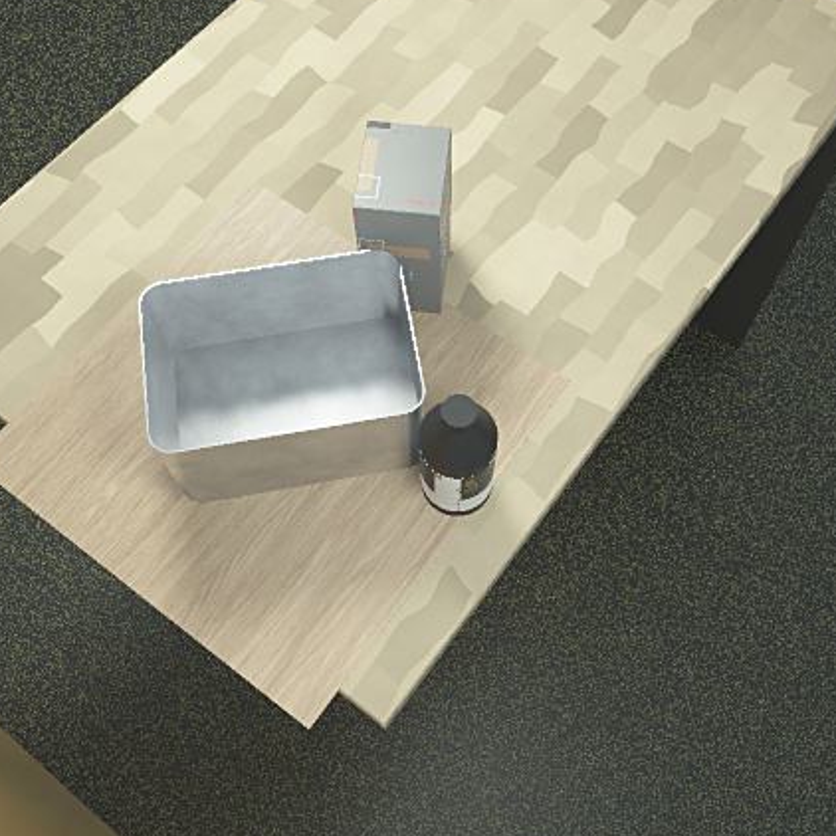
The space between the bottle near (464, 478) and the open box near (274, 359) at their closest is 7 millimeters.
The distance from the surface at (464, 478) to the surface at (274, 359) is 272 millimeters.
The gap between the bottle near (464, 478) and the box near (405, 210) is 153 millimeters.
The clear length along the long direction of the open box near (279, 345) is 237 millimeters.
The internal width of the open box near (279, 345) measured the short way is 168 millimeters.
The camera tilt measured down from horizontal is 66°.
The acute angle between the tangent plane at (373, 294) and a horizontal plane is 90°.
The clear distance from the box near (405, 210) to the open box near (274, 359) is 9 millimeters.
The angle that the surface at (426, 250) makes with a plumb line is 0°.
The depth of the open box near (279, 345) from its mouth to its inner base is 127 millimeters.
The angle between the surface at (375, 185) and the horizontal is 0°.
